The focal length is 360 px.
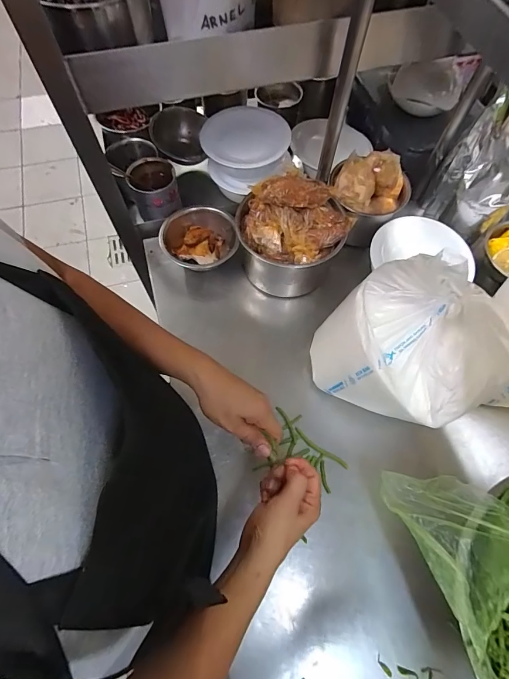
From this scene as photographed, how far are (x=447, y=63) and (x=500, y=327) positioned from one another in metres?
0.65

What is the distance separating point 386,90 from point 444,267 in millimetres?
596

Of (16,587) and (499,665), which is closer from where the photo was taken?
(16,587)

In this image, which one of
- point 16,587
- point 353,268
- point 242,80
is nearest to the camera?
point 16,587

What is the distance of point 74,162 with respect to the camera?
2004mm

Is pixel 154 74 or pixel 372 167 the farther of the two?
pixel 372 167

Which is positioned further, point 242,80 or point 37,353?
point 242,80

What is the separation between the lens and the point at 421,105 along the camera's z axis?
796 millimetres

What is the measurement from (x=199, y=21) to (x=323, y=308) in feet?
1.54

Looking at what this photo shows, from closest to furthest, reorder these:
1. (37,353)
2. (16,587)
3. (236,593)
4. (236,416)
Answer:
(16,587) → (37,353) → (236,593) → (236,416)

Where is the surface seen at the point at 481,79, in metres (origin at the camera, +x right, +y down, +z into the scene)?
(0.358, -0.409, 0.561)

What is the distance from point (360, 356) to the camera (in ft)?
1.86

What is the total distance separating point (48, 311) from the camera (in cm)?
24.2

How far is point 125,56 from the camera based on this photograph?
19.18 inches

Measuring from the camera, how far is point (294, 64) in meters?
0.54

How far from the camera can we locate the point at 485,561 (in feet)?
1.31

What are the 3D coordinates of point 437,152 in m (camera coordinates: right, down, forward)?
(0.368, -0.376, 0.715)

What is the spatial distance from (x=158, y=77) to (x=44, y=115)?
209.1cm

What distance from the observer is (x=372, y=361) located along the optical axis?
0.47m

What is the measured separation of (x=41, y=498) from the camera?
0.19 metres

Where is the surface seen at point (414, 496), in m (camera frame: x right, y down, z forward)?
(0.217, 0.213, 0.483)

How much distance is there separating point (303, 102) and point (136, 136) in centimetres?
46.7

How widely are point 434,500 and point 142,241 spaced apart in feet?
2.26
